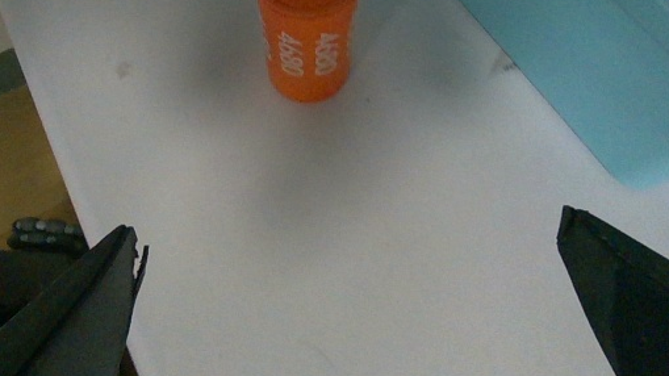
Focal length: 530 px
**What's the remaining forward stroke to the cylinder? Answer in inches. A rough figure will do.**
~5 in

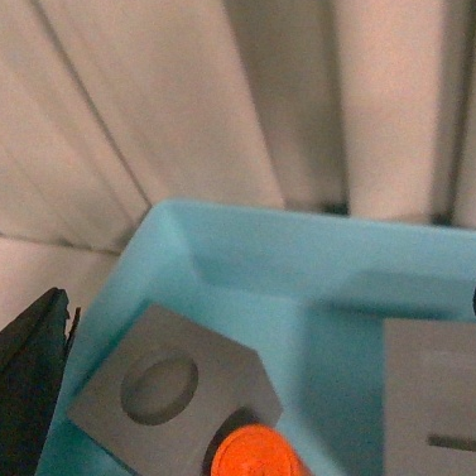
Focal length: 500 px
**What's the remaining forward stroke to the orange cylinder located at column 258, row 456? Answer in inches. A rough figure will do.**
~3 in

